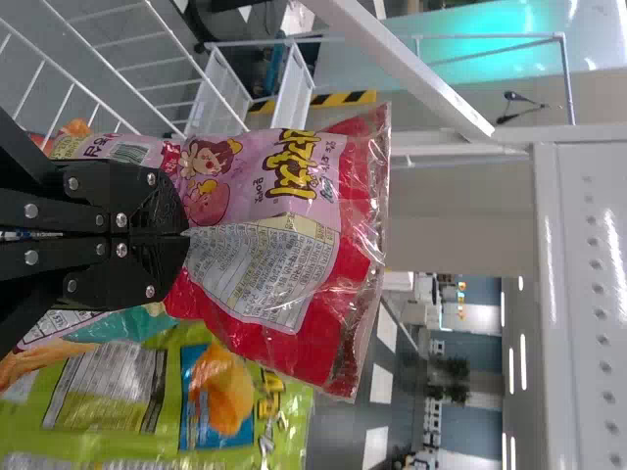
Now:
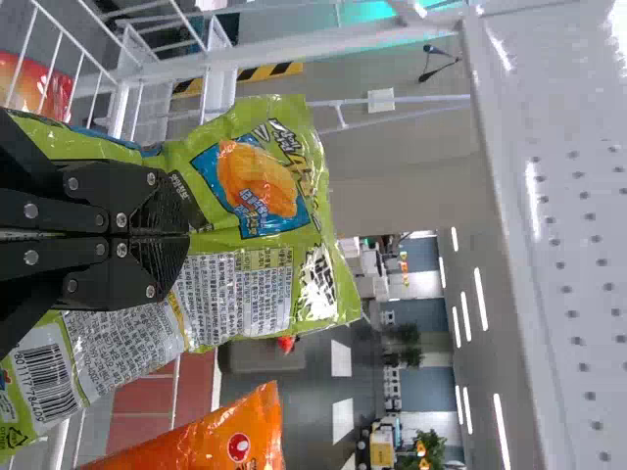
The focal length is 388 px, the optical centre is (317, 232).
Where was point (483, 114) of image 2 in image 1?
[542, 267]
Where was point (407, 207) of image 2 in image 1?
[468, 249]
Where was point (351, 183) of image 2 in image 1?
[410, 220]
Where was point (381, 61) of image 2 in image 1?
hidden
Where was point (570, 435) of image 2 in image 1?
out of view
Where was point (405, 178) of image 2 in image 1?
[468, 222]
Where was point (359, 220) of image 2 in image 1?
[411, 256]
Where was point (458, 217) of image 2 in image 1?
[523, 267]
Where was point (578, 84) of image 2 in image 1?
out of view
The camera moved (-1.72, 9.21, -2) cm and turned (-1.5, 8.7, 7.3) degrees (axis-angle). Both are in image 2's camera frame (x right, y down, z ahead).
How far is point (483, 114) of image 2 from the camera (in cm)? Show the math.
In image 1: (542, 267)
Lens distortion: small
With the camera's turn undone = (542, 267) rotated by (1.5, -8.7, -7.3) degrees = (471, 231)
Shift in y = 231 − 114 = 117 px
Pixels from centre = 231 − 232 = -1 px
Depth = (focal length × move down − pixels from centre × move ahead) ÷ shift = (388 × 9.21 − (-1) × (-2)) ÷ 117 = (3573.48 − 2) ÷ 117 = 3571.48 ÷ 117 = 30.5 cm
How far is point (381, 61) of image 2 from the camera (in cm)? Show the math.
In image 1: hidden, so can't triangulate
Depth ≈ 179.6 cm
